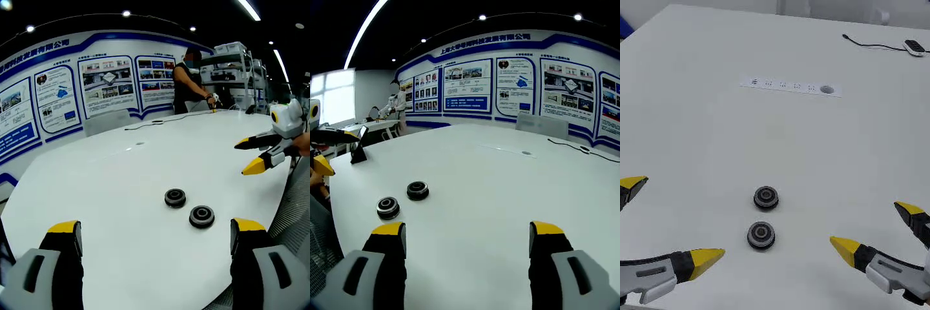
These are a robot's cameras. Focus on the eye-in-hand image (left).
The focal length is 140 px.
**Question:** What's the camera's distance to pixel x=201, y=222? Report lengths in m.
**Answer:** 0.196 metres

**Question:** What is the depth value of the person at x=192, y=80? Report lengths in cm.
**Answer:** 148.9 centimetres

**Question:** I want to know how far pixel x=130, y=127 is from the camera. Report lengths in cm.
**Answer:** 109.4 centimetres

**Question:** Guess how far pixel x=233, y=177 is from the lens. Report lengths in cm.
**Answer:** 31.4 centimetres

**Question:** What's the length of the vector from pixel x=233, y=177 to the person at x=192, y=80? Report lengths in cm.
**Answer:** 156.4 centimetres

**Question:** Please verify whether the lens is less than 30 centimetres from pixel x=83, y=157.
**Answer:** No

